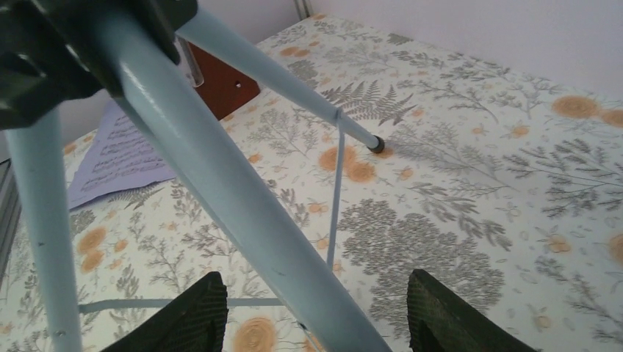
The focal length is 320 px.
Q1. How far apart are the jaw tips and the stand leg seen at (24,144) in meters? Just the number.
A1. 0.096

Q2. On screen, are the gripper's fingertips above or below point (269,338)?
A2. above

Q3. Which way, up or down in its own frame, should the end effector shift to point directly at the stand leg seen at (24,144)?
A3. up

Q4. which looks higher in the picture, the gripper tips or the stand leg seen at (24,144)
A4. the stand leg seen at (24,144)

